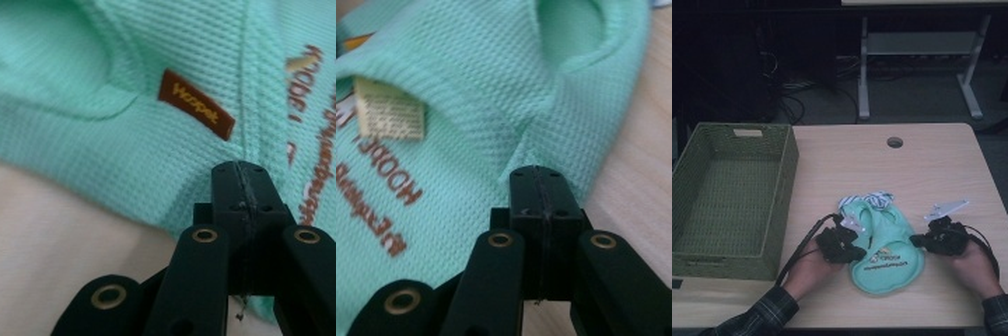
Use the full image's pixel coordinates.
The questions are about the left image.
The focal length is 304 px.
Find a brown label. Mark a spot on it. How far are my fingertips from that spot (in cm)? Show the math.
Where the fingertips would meet: pixel (237, 185), depth ≈ 11.2 cm
Brown label: pixel (196, 104), depth ≈ 10.4 cm
Forward = object depth - fingertip depth = 10.4 - 11.2 = -0.8 cm
Right of the fingertips ≈ -1.5 cm
Down from the fingertips ≈ -2.8 cm
Straight-line distance = sqrt(forward^2 + right^2 + down^2) = sqrt((-0.8)^2 + (-1.5)^2 + (-2.8)^2) = 3.3 cm
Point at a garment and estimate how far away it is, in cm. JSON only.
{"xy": [333, 140], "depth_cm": 11.1}
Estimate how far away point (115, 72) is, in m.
0.107
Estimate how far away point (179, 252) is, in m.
0.066
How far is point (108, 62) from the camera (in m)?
0.109
